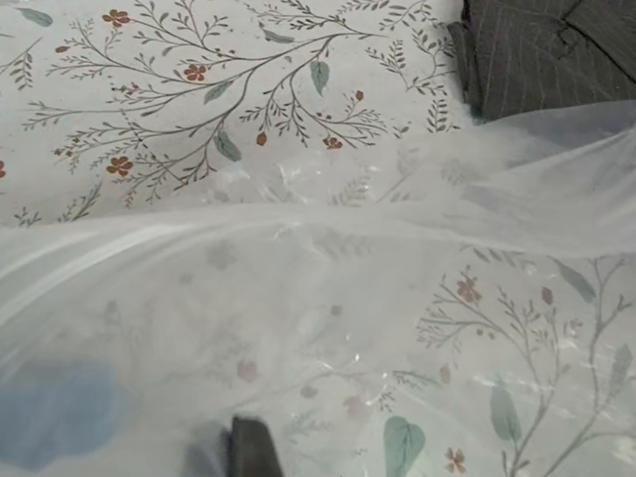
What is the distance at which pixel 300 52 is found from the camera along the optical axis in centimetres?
41.1

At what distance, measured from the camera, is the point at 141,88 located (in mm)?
365

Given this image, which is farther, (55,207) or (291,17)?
(291,17)

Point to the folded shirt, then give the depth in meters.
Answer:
(625, 57), 0.461 meters

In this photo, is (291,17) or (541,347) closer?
(541,347)

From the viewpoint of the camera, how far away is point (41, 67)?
0.356 metres

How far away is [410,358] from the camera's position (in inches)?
12.96

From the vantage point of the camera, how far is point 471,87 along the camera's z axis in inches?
16.79

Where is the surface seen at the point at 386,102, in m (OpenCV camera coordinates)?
(0.045, -0.089, 0.404)

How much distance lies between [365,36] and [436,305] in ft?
0.645

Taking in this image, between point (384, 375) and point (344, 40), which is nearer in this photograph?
point (384, 375)

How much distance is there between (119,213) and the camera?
32.3 centimetres

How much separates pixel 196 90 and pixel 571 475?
0.924 feet

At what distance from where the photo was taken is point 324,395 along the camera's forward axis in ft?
1.006

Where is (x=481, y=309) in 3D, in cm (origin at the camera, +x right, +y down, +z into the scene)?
(8.8, 3.4, 35.5)

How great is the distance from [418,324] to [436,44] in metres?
0.212

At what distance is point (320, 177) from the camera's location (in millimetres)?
364

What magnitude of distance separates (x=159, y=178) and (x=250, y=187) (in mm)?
54
